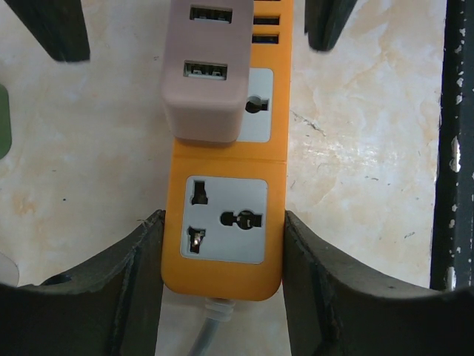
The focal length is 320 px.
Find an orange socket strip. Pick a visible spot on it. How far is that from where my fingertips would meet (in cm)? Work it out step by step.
Where the fingertips would meet: at (223, 219), depth ≈ 14.9 cm
Orange socket strip: at (249, 159), depth ≈ 13.3 cm
Forward = object depth - fingertip depth = 13.3 - 14.9 = -1.6 cm
Right of the fingertips ≈ 1.1 cm
Down from the fingertips ≈ -2.7 cm
Total distance = sqrt(forward^2 + right^2 + down^2) = sqrt((-1.6)^2 + 1.1^2 + (-2.7)^2) = 3.3 cm
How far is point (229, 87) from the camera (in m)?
0.092
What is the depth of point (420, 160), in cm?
16.4
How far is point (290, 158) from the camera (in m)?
0.166
